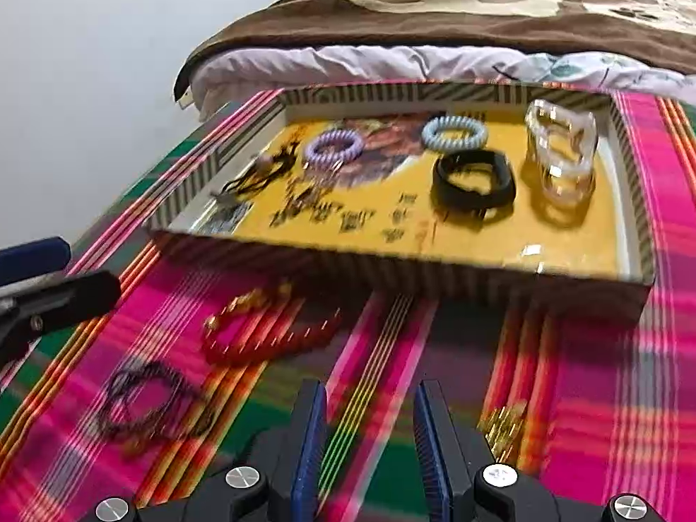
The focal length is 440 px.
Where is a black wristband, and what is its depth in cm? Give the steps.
Location: (458, 198)
Edge pixels: (433, 187), (514, 177)
Size in the image = √((514 − 433)² + (187 − 177)²) = 82 px
Real size ≈ 5.3 cm
Distance = focal length × real size / size in the image = 440 × 5.3 / 82 = 28.4 cm
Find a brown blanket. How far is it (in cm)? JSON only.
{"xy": [335, 13], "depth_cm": 87.0}
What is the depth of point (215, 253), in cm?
27.2
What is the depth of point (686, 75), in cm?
50.7
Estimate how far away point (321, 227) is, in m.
0.291
